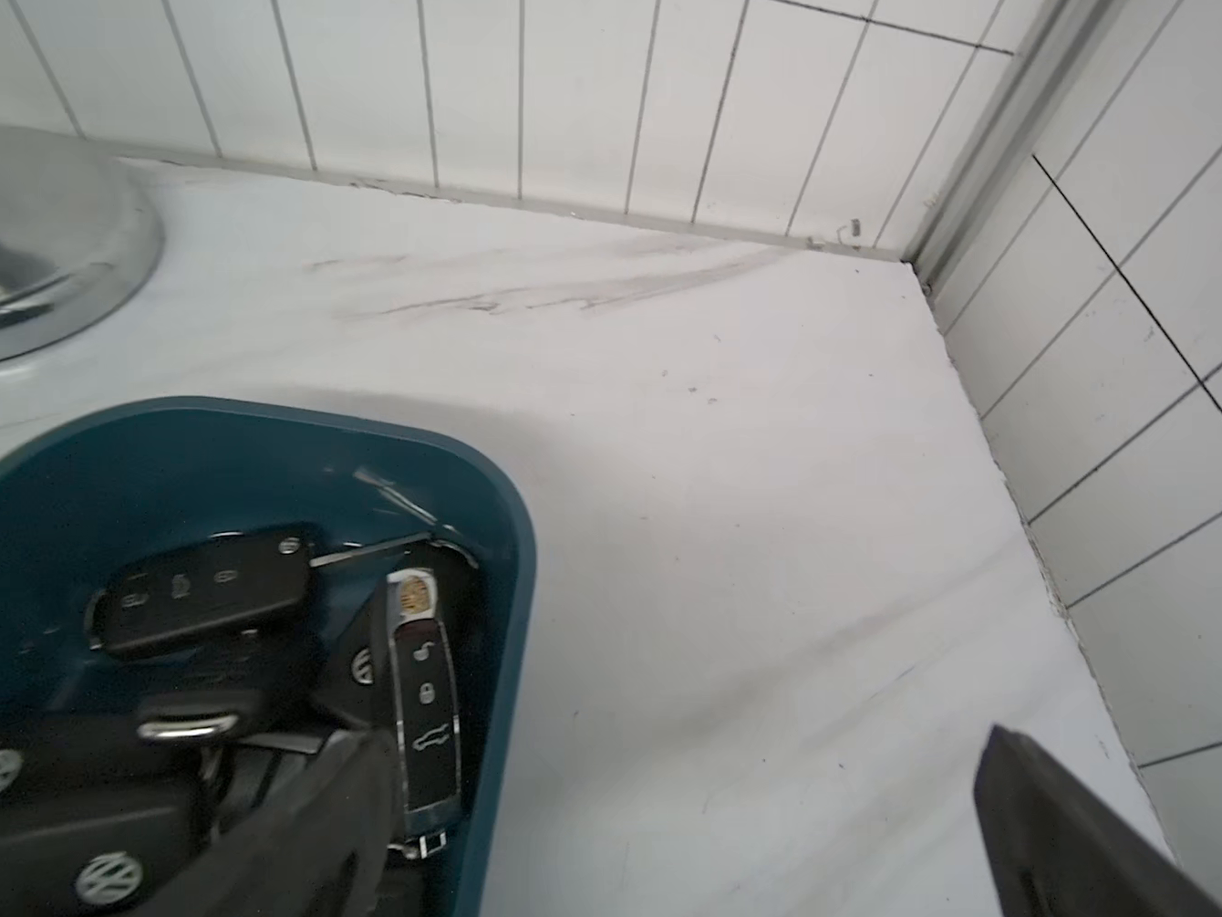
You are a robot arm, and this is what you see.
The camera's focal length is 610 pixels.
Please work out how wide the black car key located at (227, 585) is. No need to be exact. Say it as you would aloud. Three centimetres
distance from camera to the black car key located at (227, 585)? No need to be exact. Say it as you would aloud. Twenty-two centimetres
